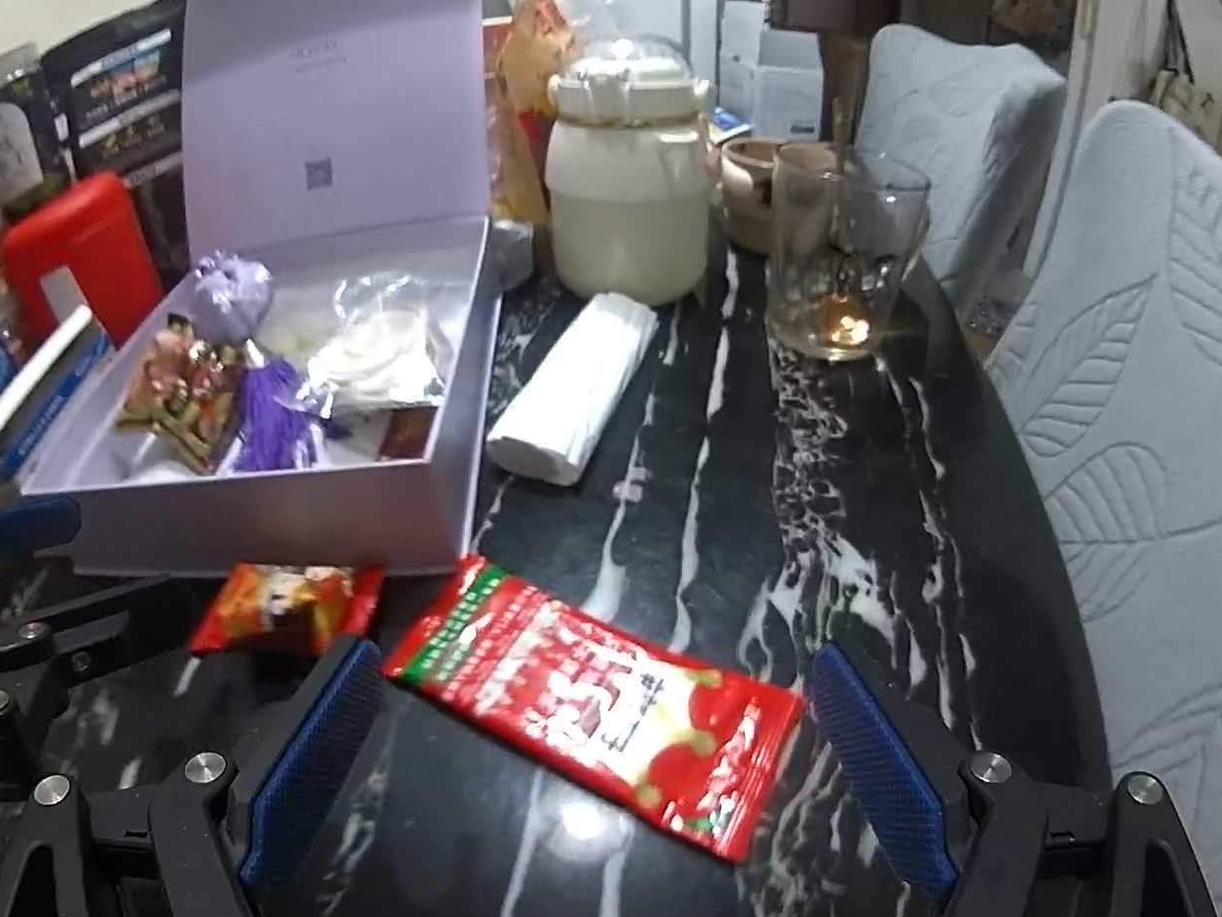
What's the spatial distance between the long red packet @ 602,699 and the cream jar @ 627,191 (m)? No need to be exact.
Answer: 0.25 m
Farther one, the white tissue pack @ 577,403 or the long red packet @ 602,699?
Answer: The white tissue pack
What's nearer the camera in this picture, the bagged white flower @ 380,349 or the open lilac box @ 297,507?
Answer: The open lilac box
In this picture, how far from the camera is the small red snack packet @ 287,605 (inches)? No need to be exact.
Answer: 7 in
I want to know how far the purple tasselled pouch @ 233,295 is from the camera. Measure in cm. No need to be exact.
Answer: 28 cm
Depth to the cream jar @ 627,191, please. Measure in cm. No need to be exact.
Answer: 30 cm
